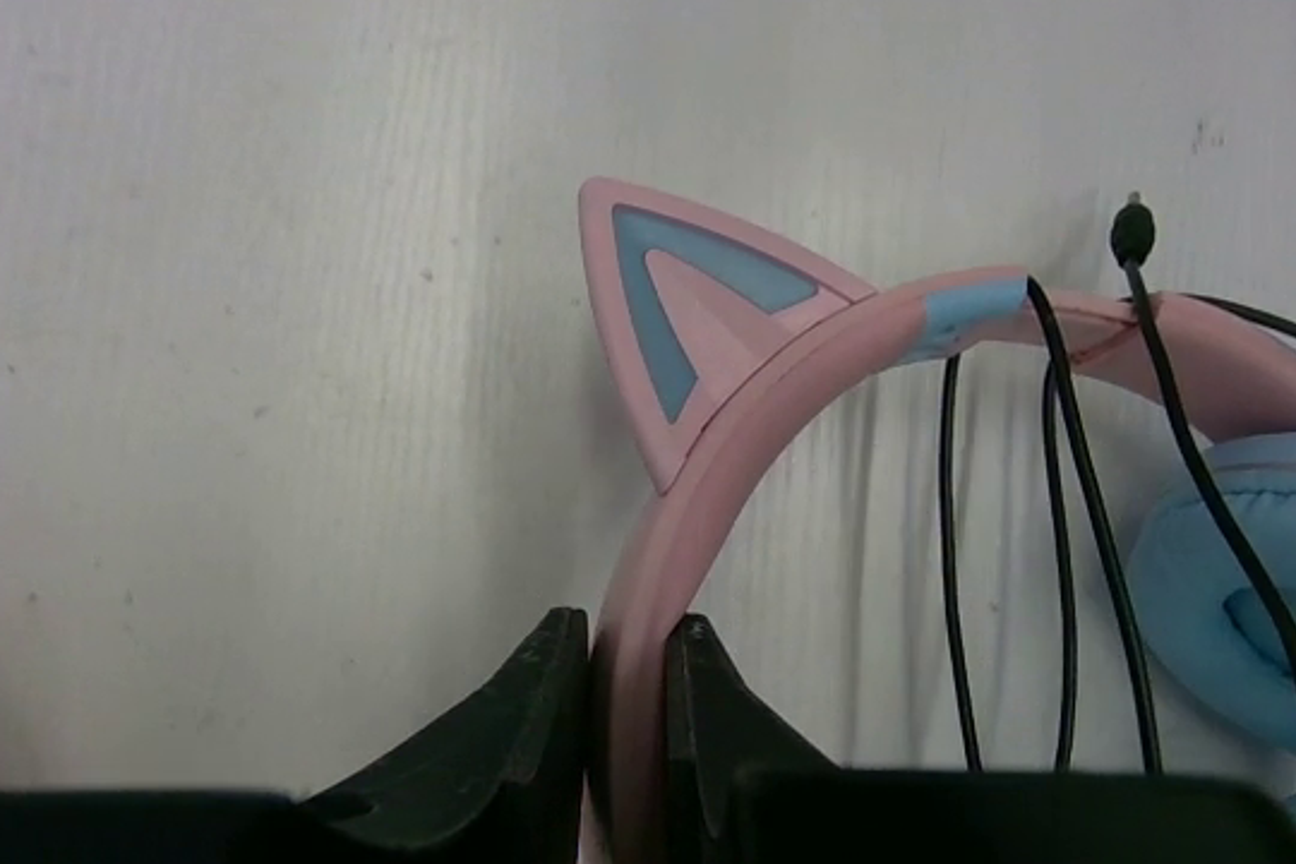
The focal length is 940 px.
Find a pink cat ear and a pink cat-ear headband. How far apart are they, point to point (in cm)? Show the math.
Pink cat ear: at (702, 294), depth ≈ 14.7 cm
Pink cat-ear headband: at (735, 330), depth ≈ 14.7 cm
Gap across the image ≈ 0.8 cm
Depth gap = 14.7 - 14.7 = 0.0 cm
Distance = √(gap across the image² + depth gap²) = √(0.8² + 0.0²) = 0.8 cm
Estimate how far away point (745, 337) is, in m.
0.15
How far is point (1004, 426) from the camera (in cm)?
22.1
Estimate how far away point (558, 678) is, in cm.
11.3
